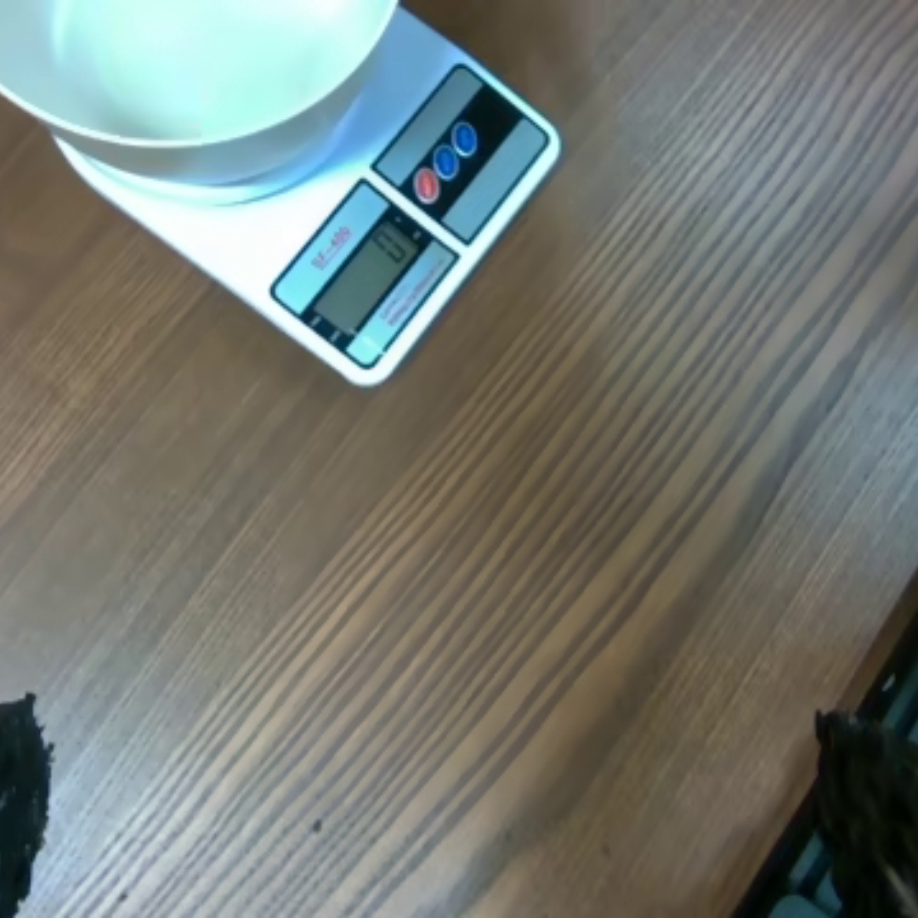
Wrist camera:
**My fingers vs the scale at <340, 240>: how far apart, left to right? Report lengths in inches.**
left by 1.8

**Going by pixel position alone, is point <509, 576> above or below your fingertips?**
above

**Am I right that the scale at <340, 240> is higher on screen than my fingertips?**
yes

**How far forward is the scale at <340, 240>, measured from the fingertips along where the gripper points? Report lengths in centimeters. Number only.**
29.2

